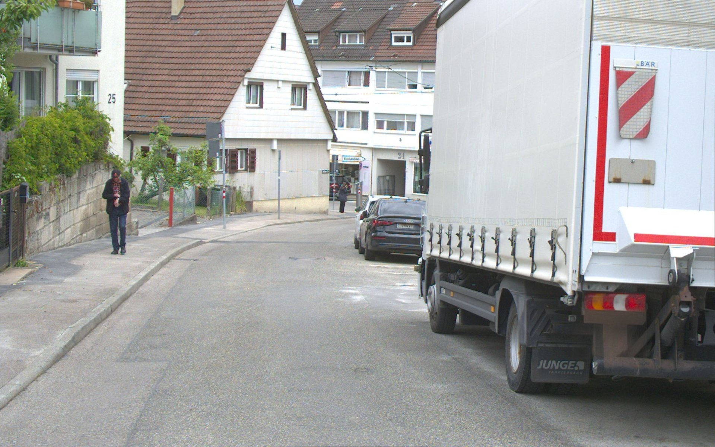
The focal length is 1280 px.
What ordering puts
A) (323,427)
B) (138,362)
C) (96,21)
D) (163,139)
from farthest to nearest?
1. (163,139)
2. (96,21)
3. (138,362)
4. (323,427)

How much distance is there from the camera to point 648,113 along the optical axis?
7670 millimetres

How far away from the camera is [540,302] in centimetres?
948

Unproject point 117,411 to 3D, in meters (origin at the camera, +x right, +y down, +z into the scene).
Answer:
(-1.66, 1.34, 8.95)

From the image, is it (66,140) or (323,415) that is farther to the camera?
(66,140)

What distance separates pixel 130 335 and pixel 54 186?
36.4 ft

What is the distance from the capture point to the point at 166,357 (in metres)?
11.9

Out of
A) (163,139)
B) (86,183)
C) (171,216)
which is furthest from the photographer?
(163,139)

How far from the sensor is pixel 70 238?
25852 mm

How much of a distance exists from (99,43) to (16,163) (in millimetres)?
8114

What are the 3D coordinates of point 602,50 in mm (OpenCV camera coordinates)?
(1464, -993, 7550)

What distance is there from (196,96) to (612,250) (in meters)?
51.5

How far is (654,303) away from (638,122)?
1731 millimetres

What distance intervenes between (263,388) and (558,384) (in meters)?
2.32

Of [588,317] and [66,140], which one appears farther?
[66,140]

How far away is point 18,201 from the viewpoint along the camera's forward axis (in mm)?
19626

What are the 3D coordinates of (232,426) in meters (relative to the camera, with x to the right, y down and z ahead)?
(-0.82, 1.38, 8.53)

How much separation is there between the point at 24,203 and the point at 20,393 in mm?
11068

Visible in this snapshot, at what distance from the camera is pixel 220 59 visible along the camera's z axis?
193ft

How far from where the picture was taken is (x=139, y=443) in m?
7.83

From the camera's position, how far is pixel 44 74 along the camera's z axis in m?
31.3

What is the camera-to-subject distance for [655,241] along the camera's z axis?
7.82 meters

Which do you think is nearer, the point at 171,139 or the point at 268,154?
the point at 171,139
